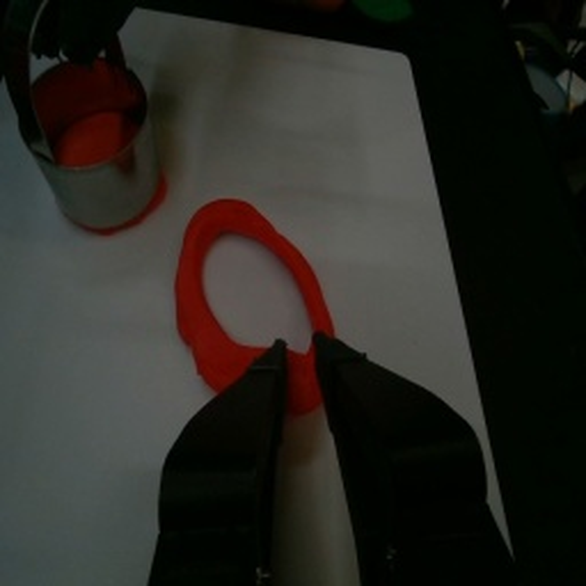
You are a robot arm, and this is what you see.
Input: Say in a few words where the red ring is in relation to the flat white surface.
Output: On top of the white surface.
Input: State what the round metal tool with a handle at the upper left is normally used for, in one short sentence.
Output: It is normally used for cutting round shapes out of dough.
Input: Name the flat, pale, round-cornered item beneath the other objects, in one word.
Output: Board
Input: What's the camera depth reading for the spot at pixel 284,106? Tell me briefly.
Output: The camera is 24.3 cm from the spot at pixel 284,106.
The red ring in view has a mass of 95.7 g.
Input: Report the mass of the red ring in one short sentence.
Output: The red ring has a mass of 95.7 g.
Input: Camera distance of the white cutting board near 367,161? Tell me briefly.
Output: Its depth is about 23.4 cm.
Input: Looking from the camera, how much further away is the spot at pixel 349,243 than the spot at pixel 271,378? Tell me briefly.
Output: Roughly 10.0 cm.
